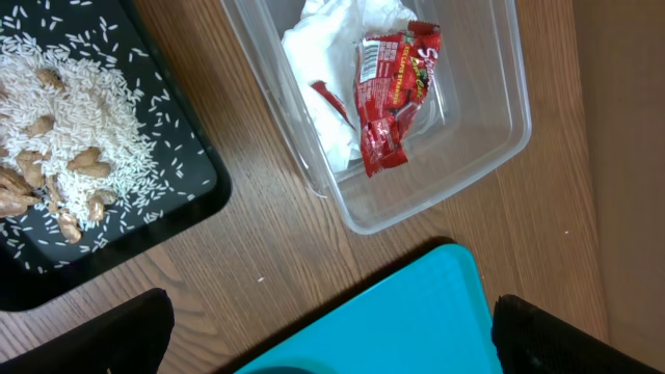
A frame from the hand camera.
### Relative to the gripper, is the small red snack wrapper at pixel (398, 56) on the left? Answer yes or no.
No.

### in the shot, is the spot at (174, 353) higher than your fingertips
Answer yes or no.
No.

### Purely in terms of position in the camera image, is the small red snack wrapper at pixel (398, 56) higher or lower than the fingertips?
Higher.

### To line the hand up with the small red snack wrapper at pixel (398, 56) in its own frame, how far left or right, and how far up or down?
Right by 0.051 meters, then up by 0.049 meters.

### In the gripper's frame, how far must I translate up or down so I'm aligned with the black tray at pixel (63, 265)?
Down by 0.105 meters.

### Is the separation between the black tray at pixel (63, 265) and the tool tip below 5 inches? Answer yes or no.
No.

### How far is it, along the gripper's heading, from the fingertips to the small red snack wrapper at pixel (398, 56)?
Approximately 0.216 meters.

